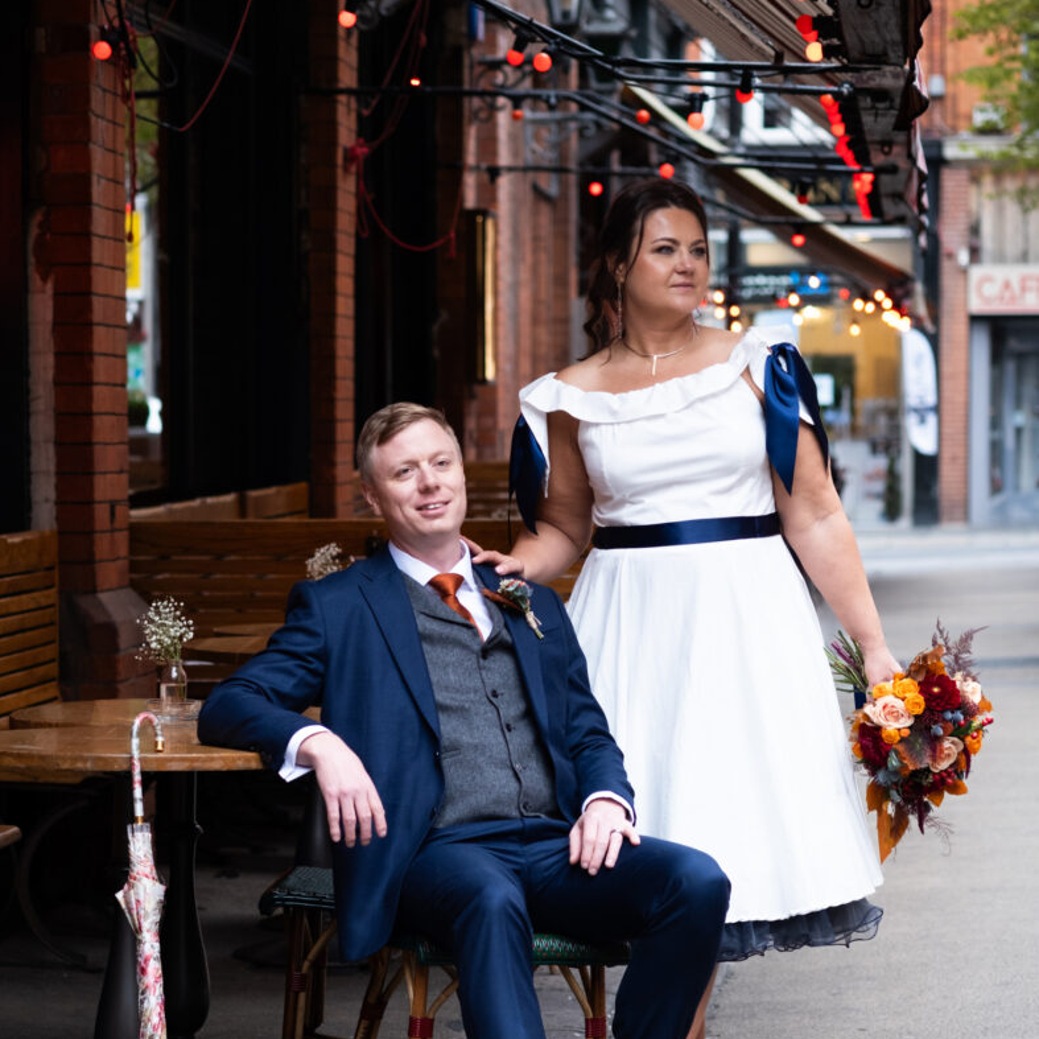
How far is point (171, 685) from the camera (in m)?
5.930
